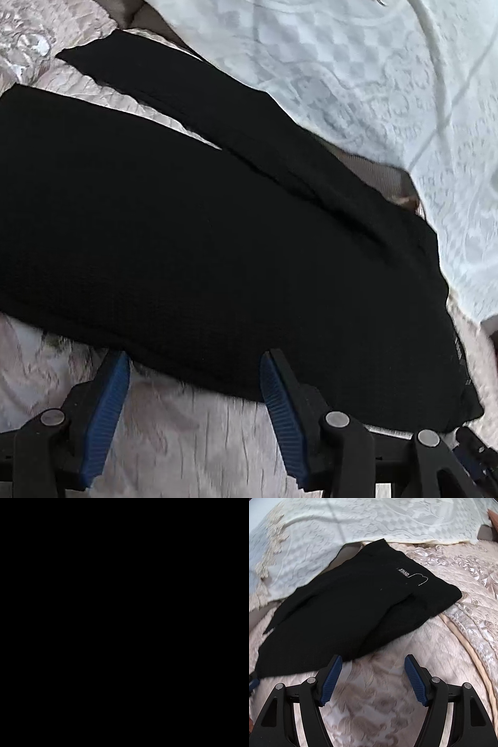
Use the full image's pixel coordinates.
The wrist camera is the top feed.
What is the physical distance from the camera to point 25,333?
3.56 inches

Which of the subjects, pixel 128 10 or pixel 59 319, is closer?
pixel 59 319

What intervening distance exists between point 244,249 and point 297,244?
57mm

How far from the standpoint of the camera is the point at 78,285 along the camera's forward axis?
11.3 centimetres

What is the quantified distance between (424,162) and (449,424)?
0.41m

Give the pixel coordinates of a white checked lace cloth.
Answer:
(383,66)

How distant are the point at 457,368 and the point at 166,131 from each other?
1.385 ft

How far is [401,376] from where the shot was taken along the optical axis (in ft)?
0.75

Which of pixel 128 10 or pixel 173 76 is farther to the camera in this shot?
pixel 128 10

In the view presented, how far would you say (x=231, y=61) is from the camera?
0.38m

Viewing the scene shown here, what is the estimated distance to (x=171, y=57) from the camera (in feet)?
1.05

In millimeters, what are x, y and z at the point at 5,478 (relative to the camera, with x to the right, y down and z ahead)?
(-59, 58, 49)

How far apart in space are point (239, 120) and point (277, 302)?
19.3 centimetres

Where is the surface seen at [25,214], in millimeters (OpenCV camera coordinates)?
(-95, -17, 116)

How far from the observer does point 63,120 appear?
0.17 meters

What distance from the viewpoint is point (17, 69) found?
17.9cm

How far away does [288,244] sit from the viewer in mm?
225

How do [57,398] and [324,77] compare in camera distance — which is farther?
[324,77]
